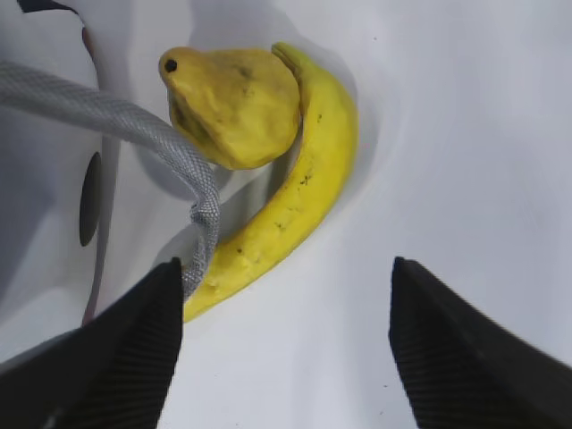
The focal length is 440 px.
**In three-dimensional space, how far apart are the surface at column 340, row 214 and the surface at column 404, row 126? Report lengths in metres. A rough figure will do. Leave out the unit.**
0.06

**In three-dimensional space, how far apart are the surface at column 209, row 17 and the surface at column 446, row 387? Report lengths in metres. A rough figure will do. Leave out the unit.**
0.26

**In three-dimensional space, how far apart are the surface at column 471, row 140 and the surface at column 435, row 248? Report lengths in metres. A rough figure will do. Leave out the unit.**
0.07

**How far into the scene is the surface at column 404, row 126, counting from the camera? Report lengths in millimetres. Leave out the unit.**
258

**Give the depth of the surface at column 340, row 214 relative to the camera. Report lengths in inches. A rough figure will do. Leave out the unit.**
11

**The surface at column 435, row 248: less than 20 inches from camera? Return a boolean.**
True

